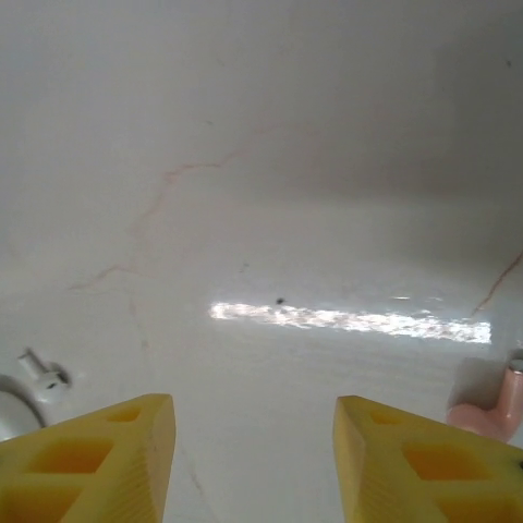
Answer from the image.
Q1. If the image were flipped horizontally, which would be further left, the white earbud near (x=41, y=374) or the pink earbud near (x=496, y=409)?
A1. the pink earbud

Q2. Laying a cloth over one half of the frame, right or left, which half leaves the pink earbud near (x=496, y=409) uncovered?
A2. left

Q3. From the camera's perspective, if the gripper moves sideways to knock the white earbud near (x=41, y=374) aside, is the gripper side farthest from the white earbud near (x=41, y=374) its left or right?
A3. right

